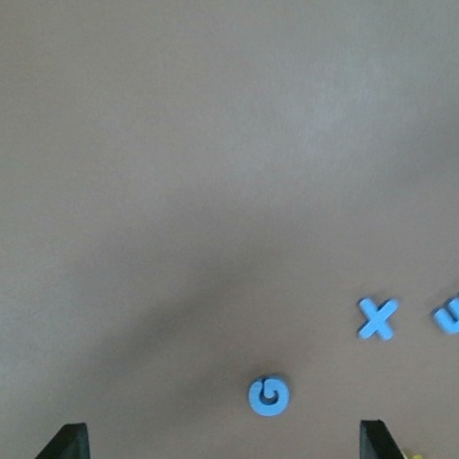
Quick one: is the blue letter seen at (452, 318) leftward of the tool tip?
no
How far ahead along the tool axis is the blue letter seen at (452, 318) from the TCP? Report lengths in cm. Reply in plain English.
19.8 cm ahead.
